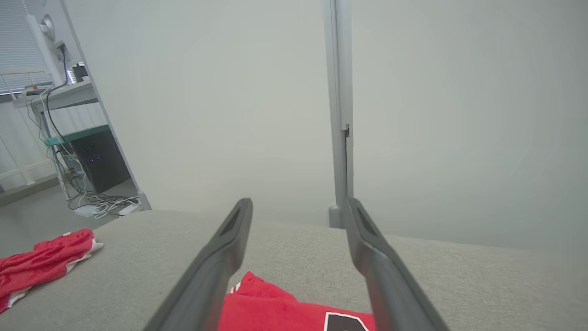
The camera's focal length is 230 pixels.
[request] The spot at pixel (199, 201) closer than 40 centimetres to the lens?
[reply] No.
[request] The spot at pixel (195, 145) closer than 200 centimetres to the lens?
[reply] Yes.
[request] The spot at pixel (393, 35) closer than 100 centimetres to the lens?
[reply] Yes.
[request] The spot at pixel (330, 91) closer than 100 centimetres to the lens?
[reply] Yes.
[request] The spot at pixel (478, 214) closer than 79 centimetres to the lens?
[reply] Yes.
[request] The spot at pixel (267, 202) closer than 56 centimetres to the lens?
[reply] No.
